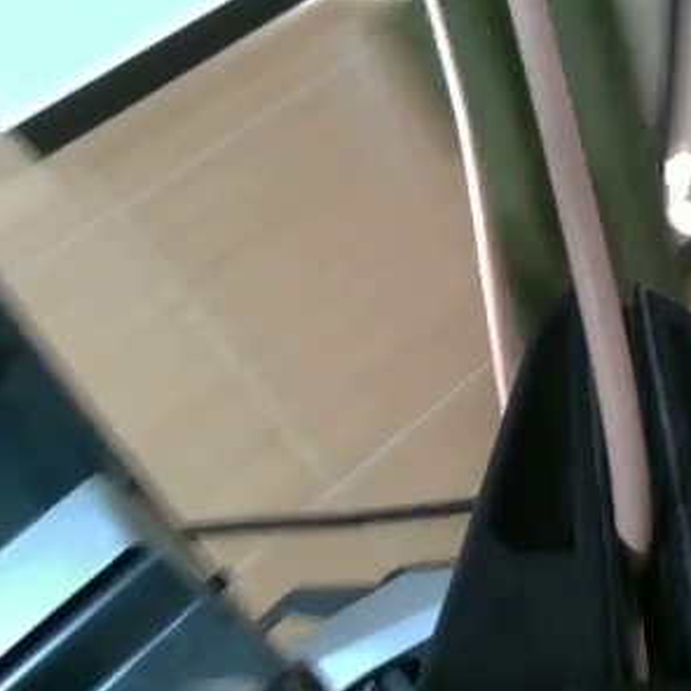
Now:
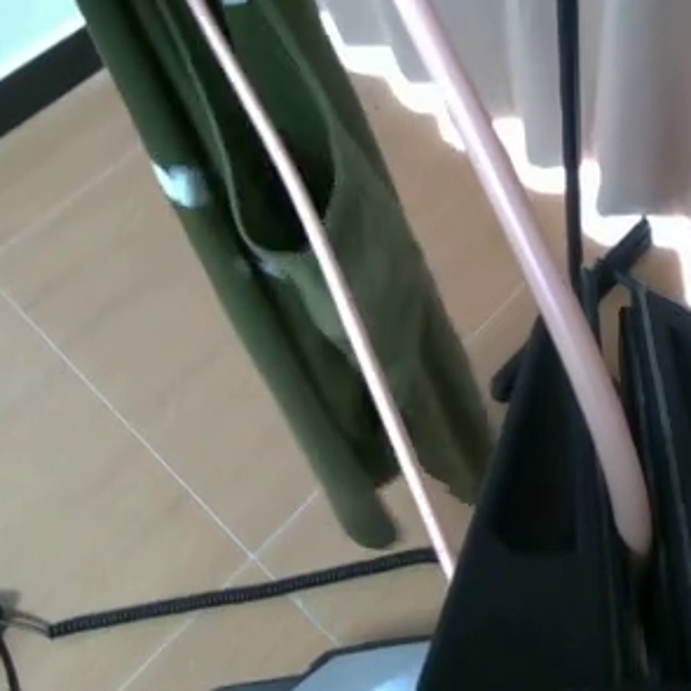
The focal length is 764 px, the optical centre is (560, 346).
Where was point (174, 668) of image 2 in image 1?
[257, 581]
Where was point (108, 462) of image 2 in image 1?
[215, 391]
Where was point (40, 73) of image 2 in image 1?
[186, 41]
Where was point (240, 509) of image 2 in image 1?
[328, 445]
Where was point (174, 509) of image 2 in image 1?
[270, 439]
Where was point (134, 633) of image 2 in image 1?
[225, 545]
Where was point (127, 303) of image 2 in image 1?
[244, 251]
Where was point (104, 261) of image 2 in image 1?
[226, 212]
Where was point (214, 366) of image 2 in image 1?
[316, 315]
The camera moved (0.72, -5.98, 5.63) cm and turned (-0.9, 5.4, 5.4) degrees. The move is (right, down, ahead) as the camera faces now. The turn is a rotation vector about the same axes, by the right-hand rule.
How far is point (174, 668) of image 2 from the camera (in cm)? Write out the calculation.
Same point in image 1: (257, 581)
Lens distortion: small
Without the rotation = (257, 581) rotated by (0.9, -5.4, -5.4) degrees = (196, 609)
Disparity in y = 609 - 668 = -59 px
Pixels from centre = 609 - 346 = 263 px
Depth = (focal length × move down - pixels from centre × move ahead) / disparity = (764 × (-5.98) - 263 × 5.63) / (-59) = (-4568.72 - 1480.69) / (-59) = -6049.41 / (-59) = 102.5 cm
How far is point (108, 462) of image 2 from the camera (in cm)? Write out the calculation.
Same point in image 1: (215, 391)
Lens distortion: small
Without the rotation = (215, 391) rotated by (0.9, -5.4, -5.4) degrees = (130, 418)
Disparity in y = 418 - 462 = -44 px
Pixels from centre = 418 - 346 = 72 px
Depth = (focal length × move down - pixels from centre × move ahead) / disparity = (764 × (-5.98) - 72 × 5.63) / (-44) = (-4568.72 - 405.36) / (-44) = -4974.08 / (-44) = 113.0 cm
